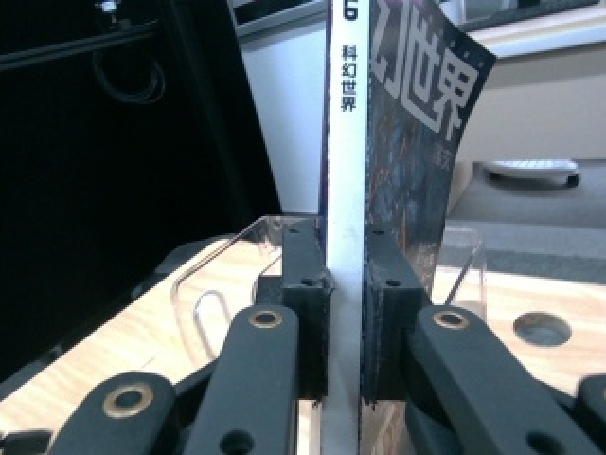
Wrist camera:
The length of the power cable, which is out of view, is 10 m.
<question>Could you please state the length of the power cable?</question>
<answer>The power cable is 10 m long.</answer>
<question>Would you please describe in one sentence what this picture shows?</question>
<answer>The picture shows a black two-jaw gripper grasping a magazine with a white spine and Chinese lettering, with a clear plastic holder behind it on a light wood-grained surface.</answer>
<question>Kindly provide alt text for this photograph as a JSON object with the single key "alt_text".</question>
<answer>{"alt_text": "A black gripper holding a magazine by its white spine above a light wooden surface"}</answer>
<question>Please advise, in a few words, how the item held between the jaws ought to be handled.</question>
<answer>Grip gently; avoid bending the pages.</answer>
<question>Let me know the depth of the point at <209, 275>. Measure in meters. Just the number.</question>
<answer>0.41</answer>
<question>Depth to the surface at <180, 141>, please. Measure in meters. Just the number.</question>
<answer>1.74</answer>
